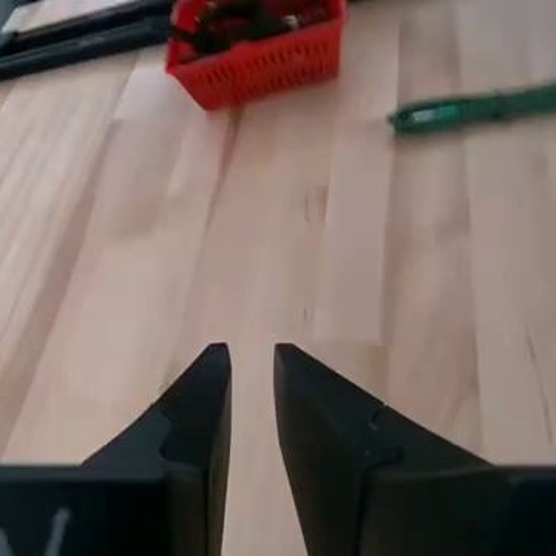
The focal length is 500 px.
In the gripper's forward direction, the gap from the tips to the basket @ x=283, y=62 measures 36 centimeters.
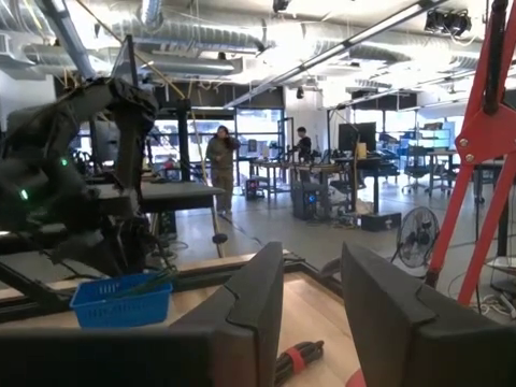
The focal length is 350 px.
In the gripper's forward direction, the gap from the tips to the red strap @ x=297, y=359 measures 24 centimeters.
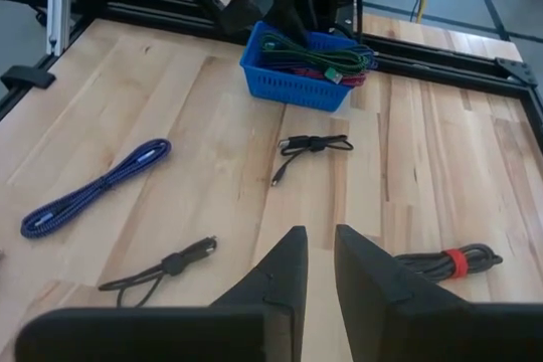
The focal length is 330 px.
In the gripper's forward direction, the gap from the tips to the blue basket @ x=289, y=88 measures 36 centimeters.
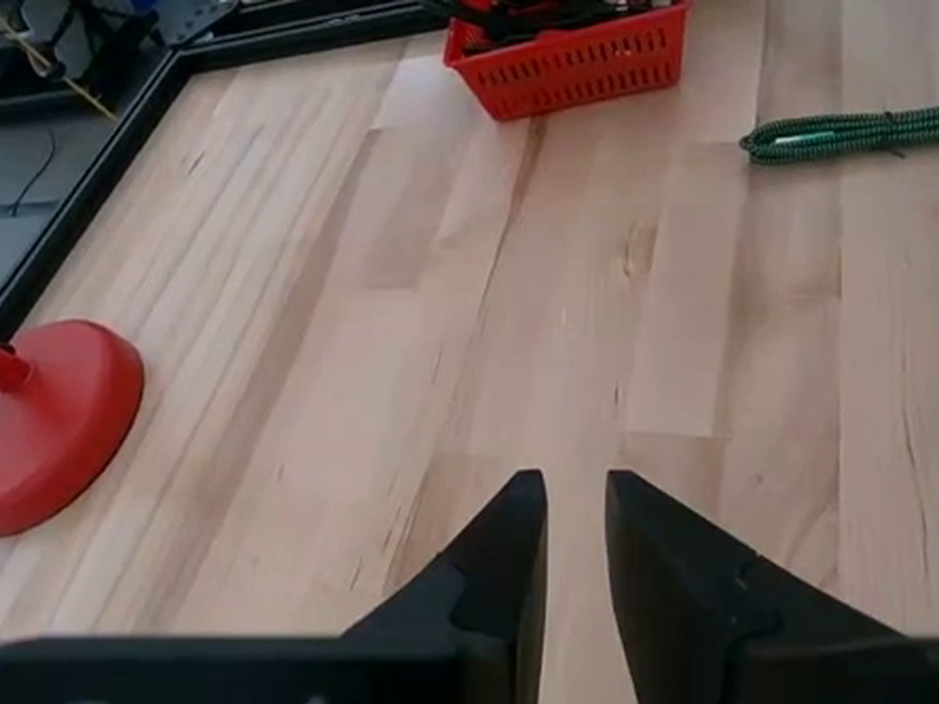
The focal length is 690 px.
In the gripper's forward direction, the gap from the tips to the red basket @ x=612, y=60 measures 36 centimeters.
